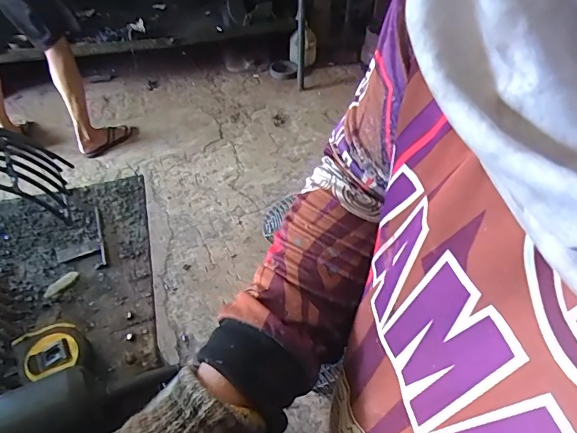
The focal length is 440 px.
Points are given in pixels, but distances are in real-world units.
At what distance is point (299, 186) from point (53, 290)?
1.488 metres

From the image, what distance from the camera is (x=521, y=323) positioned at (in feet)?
0.618

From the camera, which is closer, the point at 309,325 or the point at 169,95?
the point at 309,325

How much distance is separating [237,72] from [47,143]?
3.359 feet

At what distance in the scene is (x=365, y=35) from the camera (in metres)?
2.531

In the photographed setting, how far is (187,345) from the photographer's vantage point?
1.383m

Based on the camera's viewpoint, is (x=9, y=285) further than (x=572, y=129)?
Yes

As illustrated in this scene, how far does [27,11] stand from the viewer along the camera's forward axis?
149.1 cm

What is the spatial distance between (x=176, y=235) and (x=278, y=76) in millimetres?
1184

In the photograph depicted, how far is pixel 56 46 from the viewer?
5.146 ft

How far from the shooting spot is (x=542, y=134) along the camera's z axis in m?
0.150

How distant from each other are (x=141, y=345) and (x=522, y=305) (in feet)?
1.037

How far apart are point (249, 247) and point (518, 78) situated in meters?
1.524

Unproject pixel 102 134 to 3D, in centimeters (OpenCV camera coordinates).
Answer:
(-80.1, -35.2, 191.3)

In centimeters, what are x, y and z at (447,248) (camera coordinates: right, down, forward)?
(7.9, 1.6, 22.0)

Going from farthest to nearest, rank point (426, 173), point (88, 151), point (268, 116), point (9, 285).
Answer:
point (268, 116)
point (88, 151)
point (9, 285)
point (426, 173)

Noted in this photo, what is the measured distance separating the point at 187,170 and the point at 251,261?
0.539m

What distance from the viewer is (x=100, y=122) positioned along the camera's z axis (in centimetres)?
195.0

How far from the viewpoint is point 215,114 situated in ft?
7.198

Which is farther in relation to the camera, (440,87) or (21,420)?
(21,420)

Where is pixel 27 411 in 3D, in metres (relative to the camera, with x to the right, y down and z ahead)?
(-0.176, 0.132, 0.300)

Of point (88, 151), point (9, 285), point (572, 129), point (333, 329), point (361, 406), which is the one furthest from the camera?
point (88, 151)

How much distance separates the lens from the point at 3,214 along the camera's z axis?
0.496 m
